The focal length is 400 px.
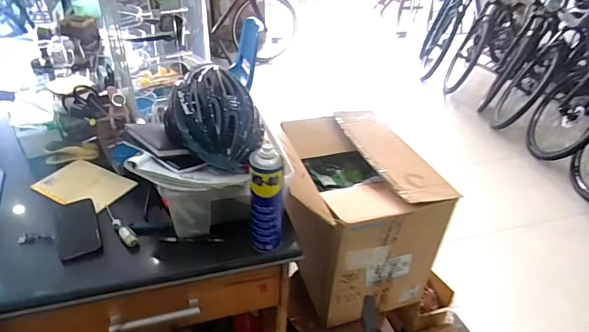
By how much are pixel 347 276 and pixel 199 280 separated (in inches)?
16.99

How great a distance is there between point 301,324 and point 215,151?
73.0 centimetres

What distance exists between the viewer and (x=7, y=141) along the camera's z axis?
1145 millimetres

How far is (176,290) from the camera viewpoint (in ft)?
2.839

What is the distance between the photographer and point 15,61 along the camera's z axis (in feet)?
7.878

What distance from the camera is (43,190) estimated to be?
3.155ft

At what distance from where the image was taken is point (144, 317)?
0.850 m

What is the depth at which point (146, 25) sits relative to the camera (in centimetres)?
120.8

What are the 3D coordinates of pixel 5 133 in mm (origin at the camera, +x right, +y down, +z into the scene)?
(-844, -94, 1176)

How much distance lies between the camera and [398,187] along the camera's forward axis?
43.11 inches

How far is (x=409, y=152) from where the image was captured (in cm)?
122.2

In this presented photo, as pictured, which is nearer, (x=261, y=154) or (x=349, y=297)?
(x=261, y=154)

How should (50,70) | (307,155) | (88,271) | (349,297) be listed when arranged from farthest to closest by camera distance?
(50,70), (307,155), (349,297), (88,271)

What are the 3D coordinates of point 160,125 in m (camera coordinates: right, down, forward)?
(-0.297, -0.089, 0.887)

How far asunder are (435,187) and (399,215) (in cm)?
16.2

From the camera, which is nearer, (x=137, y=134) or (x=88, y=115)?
(x=137, y=134)

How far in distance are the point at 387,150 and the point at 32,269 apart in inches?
38.27

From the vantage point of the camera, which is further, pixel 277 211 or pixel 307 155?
pixel 307 155

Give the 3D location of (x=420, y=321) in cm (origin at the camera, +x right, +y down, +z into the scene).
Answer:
(45.5, 56.1, 143.2)

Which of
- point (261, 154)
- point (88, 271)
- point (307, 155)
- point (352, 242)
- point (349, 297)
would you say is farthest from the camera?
point (307, 155)

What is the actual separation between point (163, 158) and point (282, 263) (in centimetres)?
34.4

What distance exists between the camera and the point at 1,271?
0.787 meters

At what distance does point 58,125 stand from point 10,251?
0.428 m
